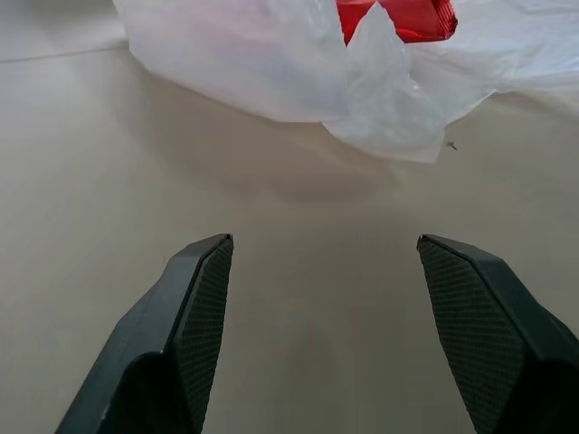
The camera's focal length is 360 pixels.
Judging from the image, how far is the spot at (193, 246) from the spot at (541, 58)?
a) 298 millimetres
b) 78 millimetres
c) 152 millimetres
d) 40 millimetres
Answer: a
How much farther away does the spot at (61, 64) sit than the spot at (193, 246)?
a) 129 millimetres
b) 259 millimetres
Answer: a
Which of the two, the spot at (541, 58) or the spot at (499, 370), is further from the camera?
a) the spot at (499, 370)
b) the spot at (541, 58)
Answer: b
Quick one: depth of the spot at (123, 128)?
a) 97 millimetres
b) 193 millimetres
Answer: b
